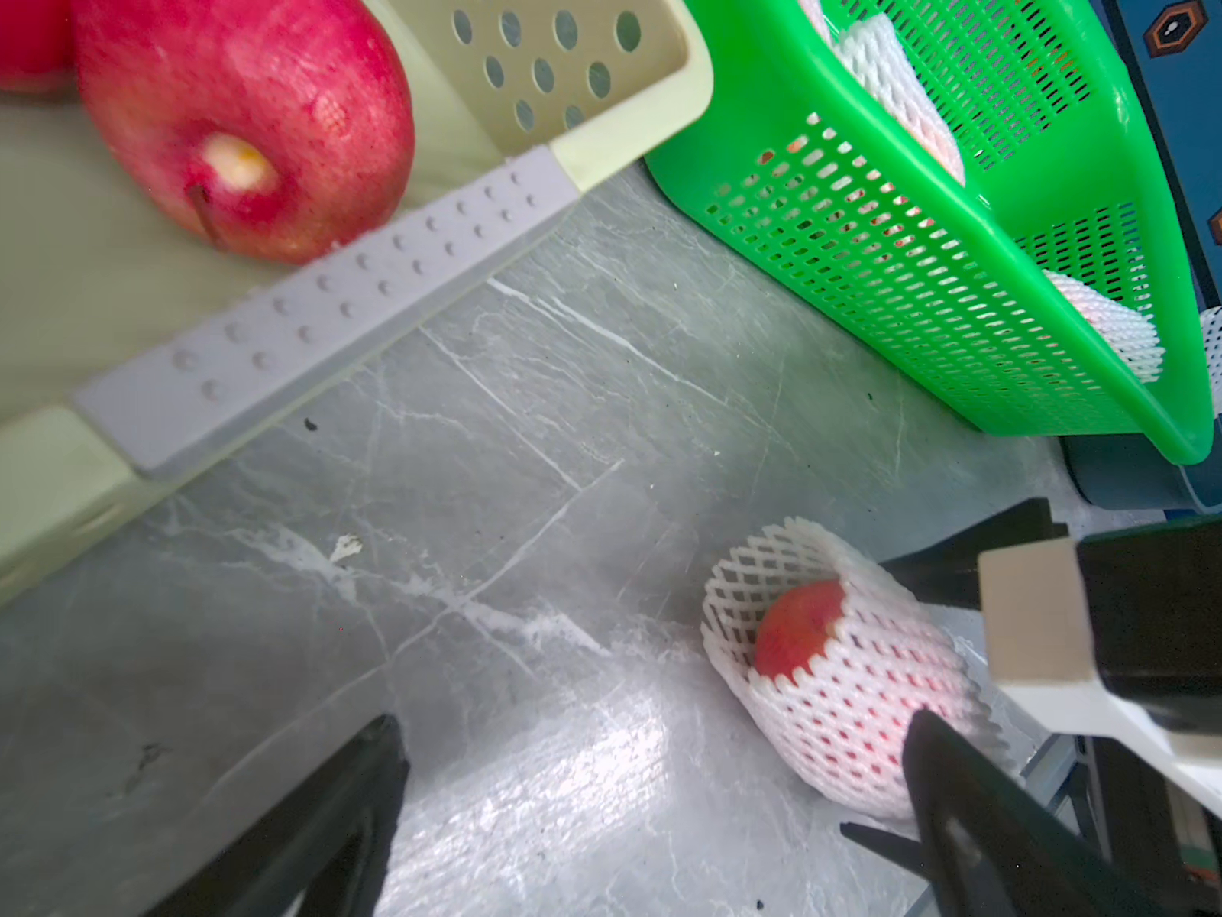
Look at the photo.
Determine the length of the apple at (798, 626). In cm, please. 3.2
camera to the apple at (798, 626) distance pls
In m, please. 0.157
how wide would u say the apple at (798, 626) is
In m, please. 0.021
